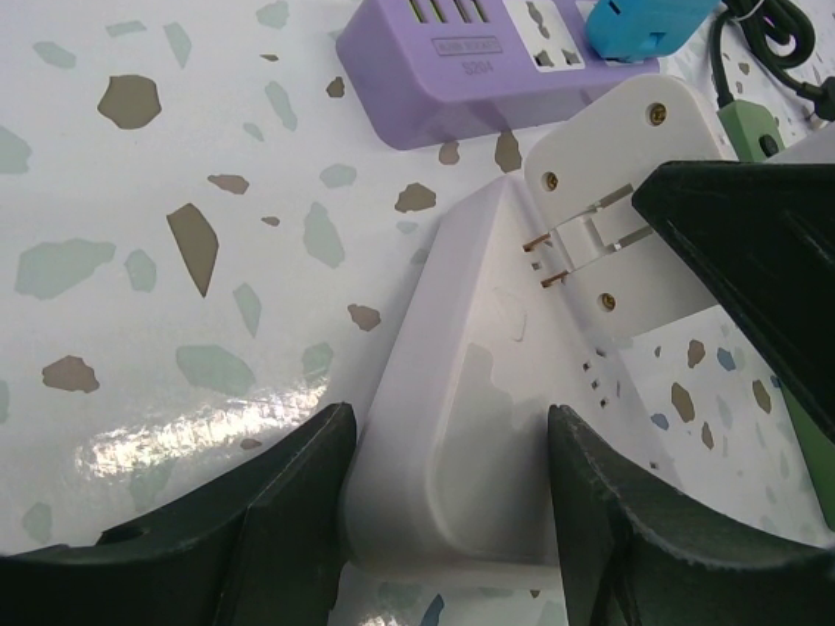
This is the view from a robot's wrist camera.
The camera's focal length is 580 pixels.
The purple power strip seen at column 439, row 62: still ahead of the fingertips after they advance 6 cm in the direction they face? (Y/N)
Y
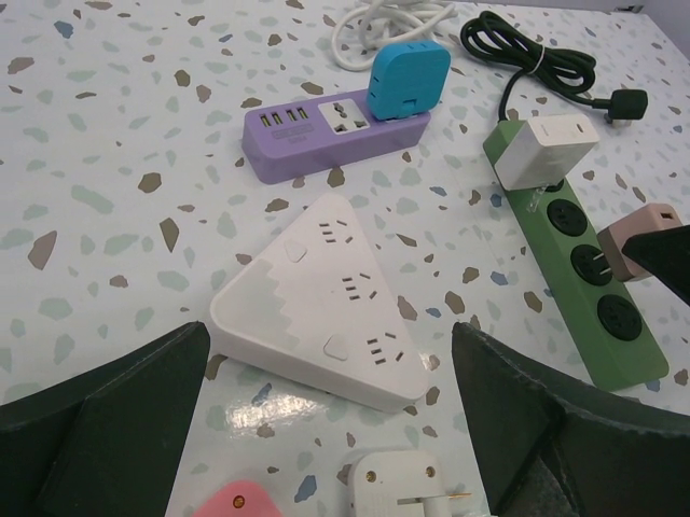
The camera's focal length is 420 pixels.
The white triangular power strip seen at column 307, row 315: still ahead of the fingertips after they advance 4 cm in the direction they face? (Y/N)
Y
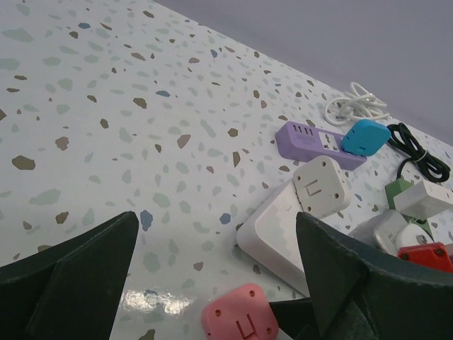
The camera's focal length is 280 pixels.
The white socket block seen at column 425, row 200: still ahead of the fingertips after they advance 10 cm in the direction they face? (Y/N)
Y
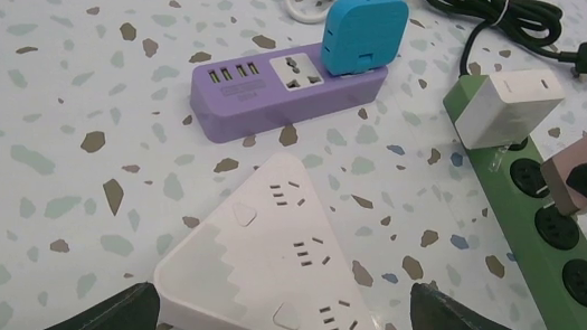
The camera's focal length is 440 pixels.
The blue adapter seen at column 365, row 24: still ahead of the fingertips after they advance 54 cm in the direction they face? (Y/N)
N
